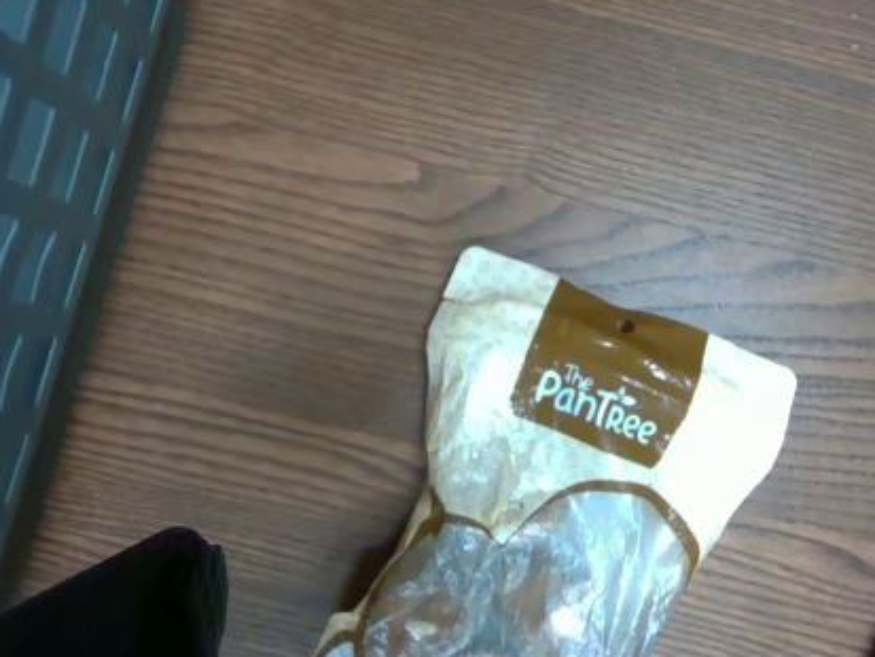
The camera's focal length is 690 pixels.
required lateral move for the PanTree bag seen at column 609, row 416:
right
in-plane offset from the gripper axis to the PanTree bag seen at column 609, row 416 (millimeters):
right 27 and down 82
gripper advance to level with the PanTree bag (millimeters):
161
